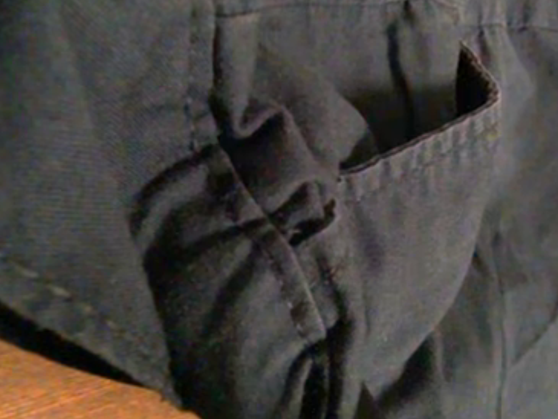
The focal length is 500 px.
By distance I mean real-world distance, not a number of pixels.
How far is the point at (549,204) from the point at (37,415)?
It comes to 24.1 centimetres.

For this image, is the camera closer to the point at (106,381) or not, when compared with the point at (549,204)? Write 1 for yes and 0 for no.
1

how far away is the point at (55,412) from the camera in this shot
Estimated at 18.7 centimetres.

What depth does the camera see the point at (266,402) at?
Somewhere near 7.7 centimetres.

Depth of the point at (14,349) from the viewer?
It's 18.4 centimetres away.

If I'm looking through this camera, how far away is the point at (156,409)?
19.8 centimetres from the camera.

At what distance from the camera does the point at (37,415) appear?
Close to 18.5 centimetres.

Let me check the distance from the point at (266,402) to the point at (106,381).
13.8 centimetres or so.

